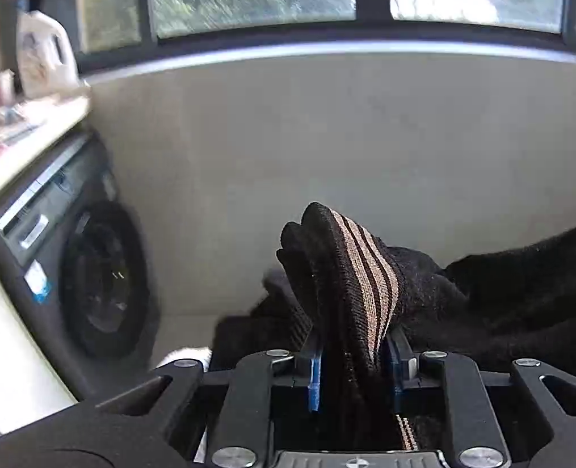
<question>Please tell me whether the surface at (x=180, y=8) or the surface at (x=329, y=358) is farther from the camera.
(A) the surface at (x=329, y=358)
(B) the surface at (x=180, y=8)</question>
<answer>(B)</answer>
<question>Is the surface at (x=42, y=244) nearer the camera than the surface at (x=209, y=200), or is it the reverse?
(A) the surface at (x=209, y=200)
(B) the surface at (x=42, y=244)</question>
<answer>(B)</answer>
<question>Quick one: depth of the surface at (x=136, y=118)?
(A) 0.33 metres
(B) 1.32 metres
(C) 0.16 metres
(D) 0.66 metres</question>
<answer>(B)</answer>
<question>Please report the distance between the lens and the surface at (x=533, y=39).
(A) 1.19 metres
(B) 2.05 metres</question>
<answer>(A)</answer>
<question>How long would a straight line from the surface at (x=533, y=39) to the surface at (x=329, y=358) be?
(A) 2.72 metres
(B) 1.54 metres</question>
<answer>(B)</answer>
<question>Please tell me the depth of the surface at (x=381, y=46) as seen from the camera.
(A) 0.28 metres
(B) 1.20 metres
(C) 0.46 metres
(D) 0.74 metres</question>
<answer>(B)</answer>
